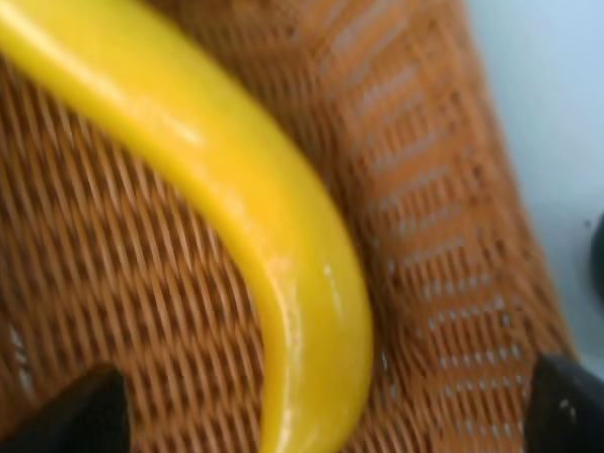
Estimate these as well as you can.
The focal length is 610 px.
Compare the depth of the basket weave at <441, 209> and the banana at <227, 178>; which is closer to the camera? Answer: The banana is closer to the camera.
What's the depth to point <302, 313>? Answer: Approximately 17.7 centimeters.
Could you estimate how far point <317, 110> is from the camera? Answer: Maybe 22.7 centimeters.
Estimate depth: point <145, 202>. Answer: Depth: 20.1 centimeters.
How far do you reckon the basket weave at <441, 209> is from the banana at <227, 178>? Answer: They're about 7.4 centimeters apart.
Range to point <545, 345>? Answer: About 19.0 centimeters from the camera.
